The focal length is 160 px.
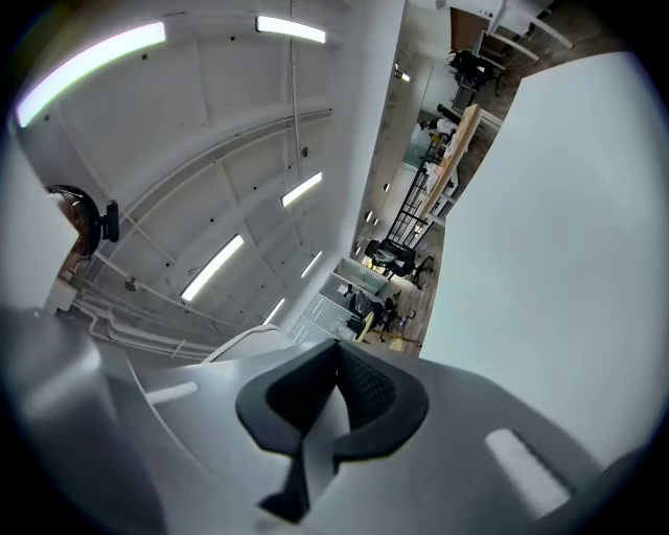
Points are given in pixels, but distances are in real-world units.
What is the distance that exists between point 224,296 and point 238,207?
2.156m

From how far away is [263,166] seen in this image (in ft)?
8.244

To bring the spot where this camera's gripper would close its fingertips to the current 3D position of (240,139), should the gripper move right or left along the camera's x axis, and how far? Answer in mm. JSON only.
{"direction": "left", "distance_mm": 1349}

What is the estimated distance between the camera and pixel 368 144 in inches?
120.96

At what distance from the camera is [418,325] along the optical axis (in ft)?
5.922

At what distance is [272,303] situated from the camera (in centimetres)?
566.5

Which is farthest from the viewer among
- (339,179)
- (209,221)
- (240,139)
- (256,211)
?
(339,179)

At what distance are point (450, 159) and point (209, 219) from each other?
3.201 m

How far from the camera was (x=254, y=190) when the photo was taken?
8.696 feet

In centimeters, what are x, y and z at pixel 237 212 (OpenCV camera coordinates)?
(-183.7, -96.3, 258.5)

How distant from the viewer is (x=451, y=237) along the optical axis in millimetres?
429

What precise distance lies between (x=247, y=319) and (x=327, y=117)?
608.3 centimetres

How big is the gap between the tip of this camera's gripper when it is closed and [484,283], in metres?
0.257

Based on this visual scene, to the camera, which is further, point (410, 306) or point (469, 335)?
point (410, 306)

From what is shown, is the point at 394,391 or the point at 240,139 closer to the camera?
the point at 394,391

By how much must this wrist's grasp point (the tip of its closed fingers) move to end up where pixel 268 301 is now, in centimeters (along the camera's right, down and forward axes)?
(-246.1, 127.5, 524.0)

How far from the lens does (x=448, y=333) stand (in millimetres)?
229

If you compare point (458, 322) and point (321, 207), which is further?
point (321, 207)

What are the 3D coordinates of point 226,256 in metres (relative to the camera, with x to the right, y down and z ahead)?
(-1.534, -0.111, 1.939)

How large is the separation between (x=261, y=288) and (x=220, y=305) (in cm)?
148.8

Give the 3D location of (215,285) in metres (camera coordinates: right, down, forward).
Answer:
(-2.614, 0.460, 2.925)

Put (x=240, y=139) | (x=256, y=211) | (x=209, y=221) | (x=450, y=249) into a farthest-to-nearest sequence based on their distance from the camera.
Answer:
(x=256, y=211), (x=209, y=221), (x=240, y=139), (x=450, y=249)

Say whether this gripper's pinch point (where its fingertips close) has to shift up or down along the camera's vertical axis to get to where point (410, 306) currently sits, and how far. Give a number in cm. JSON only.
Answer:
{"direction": "down", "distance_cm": 65.3}

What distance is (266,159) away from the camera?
2.453m

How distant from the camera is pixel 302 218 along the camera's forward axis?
476.6 centimetres

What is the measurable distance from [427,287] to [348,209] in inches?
138.32

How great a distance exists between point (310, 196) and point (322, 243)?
2477 millimetres
